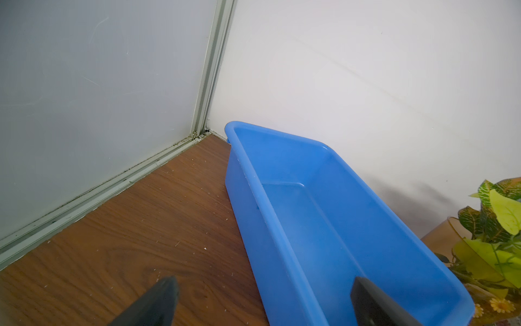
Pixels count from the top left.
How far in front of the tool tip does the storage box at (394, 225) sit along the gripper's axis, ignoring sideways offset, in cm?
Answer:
20.8 cm.
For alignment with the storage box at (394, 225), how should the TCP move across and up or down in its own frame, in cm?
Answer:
Right: 25.6 cm; down: 14.7 cm.
